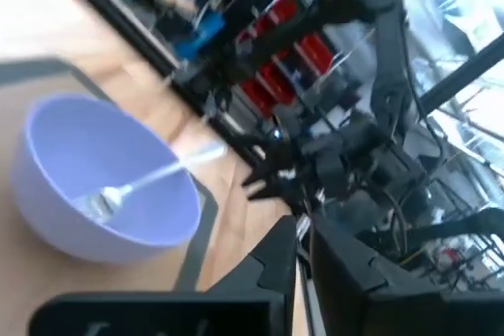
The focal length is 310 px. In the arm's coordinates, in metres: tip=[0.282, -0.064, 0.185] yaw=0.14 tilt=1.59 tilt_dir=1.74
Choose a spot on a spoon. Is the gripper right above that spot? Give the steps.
Spoon: at (100, 204)
Going straight down, the gripper lands: below the picture
Offset right in the picture ≈ -0.061 m
Offset up in the picture ≈ 0.154 m
Picture right, in the arm's axes = (cos(yaw), sin(yaw)) = (cos(0.14), sin(0.14)) = (0.990, 0.140)
Picture up, in the arm's axes = (-sin(yaw), cos(yaw)) = (-0.140, 0.990)
Move = offset right × picture right + offset up × picture up = -0.061 × (0.990, 0.140) + 0.154 × (-0.140, 0.990) = (-0.082, 0.144) m
Target = tip + move = (0.282, -0.064) + (-0.082, 0.144) = (0.200, 0.080) m
Length of the move = √((-0.082)² + 0.144²) = 0.166 m
Lined up (within 0.02 m)? 0.166 ≥ 0.02, so no
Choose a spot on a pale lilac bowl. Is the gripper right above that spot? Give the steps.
Pale lilac bowl: at (86, 149)
Going straight down, the gripper lands: below the picture
Offset right in the picture ≈ -0.107 m
Offset up in the picture ≈ 0.181 m
Picture right, in the arm's axes = (cos(yaw), sin(yaw)) = (cos(0.14), sin(0.14)) = (0.990, 0.140)
Picture up, in the arm's axes = (-sin(yaw), cos(yaw)) = (-0.140, 0.990)
Move = offset right × picture right + offset up × picture up = -0.107 × (0.990, 0.140) + 0.181 × (-0.140, 0.990) = (-0.131, 0.164) m
Target = tip + move = (0.282, -0.064) + (-0.131, 0.164) = (0.151, 0.100) m
Length of the move = √((-0.131)² + 0.164²) = 0.210 m
Lined up (within 0.02 m)? 0.210 ≥ 0.02, so no
